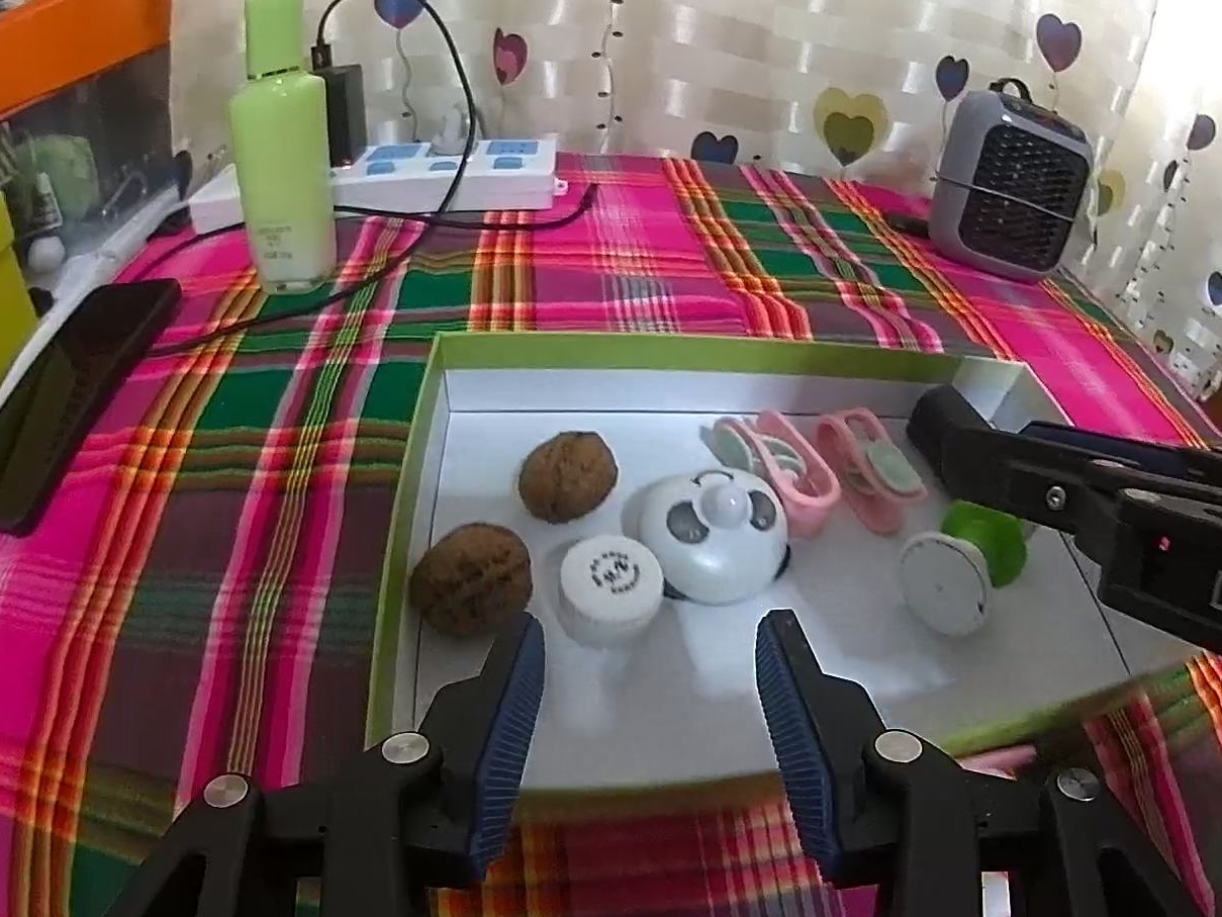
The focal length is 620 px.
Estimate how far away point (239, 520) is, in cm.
17.5
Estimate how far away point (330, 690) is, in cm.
14.2
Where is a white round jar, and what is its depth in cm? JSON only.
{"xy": [612, 591], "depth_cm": 15.4}
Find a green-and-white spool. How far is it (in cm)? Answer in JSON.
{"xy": [963, 571], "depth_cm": 15.9}
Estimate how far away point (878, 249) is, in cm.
38.5
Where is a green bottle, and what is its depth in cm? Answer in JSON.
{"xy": [283, 157], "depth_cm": 22.2}
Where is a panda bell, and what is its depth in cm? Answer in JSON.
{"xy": [716, 536], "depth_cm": 17.1}
